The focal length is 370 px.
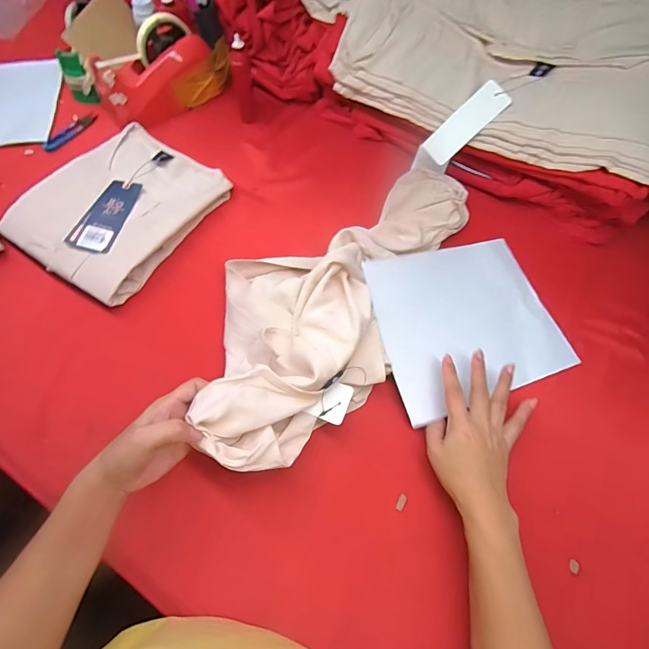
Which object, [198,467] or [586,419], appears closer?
[198,467]

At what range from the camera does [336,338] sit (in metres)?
0.399

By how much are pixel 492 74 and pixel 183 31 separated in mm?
481

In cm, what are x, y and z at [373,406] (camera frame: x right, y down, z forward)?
(5.8, 9.8, 43.8)

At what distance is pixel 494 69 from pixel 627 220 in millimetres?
292

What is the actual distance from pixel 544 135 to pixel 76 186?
641mm

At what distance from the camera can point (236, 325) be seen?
44.2 centimetres

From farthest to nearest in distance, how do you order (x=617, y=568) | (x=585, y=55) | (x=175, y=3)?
1. (x=175, y=3)
2. (x=585, y=55)
3. (x=617, y=568)

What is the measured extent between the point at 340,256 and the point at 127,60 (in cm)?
48.3

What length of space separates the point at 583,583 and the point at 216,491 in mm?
396

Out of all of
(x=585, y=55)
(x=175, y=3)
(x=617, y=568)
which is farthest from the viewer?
(x=175, y=3)

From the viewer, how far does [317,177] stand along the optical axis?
0.612 metres

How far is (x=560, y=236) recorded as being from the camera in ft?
1.854

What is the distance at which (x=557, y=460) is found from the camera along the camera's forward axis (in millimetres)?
428

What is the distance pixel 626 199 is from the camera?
0.474 m

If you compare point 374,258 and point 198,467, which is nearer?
point 198,467

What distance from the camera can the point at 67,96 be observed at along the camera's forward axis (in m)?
0.637

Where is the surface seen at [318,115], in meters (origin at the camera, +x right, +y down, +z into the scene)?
(-0.010, -0.364, 0.639)

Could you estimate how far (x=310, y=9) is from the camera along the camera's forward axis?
0.565m

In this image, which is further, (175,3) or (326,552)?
(175,3)

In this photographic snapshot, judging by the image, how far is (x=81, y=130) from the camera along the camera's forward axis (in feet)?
2.003

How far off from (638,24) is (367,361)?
578mm

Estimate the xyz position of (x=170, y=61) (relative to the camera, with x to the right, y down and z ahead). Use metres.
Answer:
(-0.242, -0.411, 0.574)
